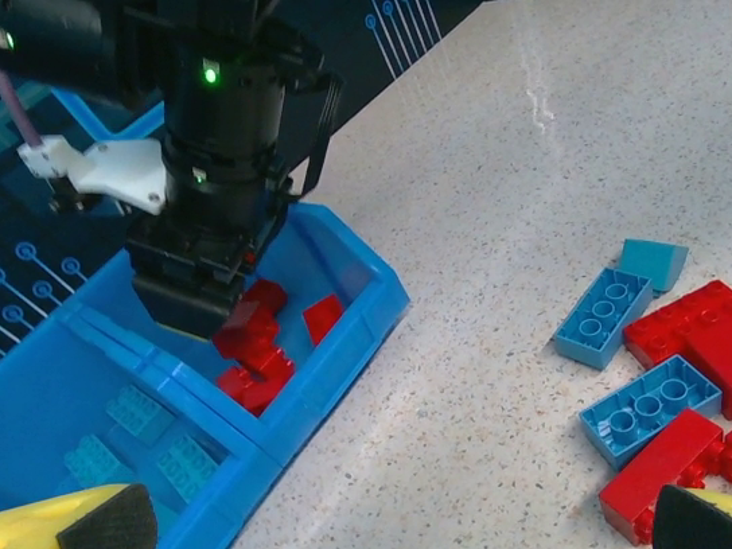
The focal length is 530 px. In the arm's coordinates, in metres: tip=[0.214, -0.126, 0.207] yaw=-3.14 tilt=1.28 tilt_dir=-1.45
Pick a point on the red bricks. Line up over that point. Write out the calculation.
Red bricks: at (268, 366)
Going straight down, the gripper lands: below the image
Offset right in the image ≈ -0.175 m
Offset up in the image ≈ 0.211 m
Image right, in the arm's axes = (cos(yaw), sin(yaw)) = (cos(-3.14), sin(-3.14)) = (-1.000, -0.002)
Image up, in the arm's axes = (-sin(yaw), cos(yaw)) = (0.002, -1.000)
Move = offset right · image right + offset up · image up = -0.175 · (-1.000, -0.002) + 0.211 · (0.002, -1.000) = (0.175, -0.211) m
New position = tip + move = (0.214, -0.126) + (0.175, -0.211) = (0.389, -0.337) m
Distance to move = √(0.175² + (-0.211)²) = 0.274 m
Lined up before the move (within 0.02 m)? 0.274 ≥ 0.02, so no
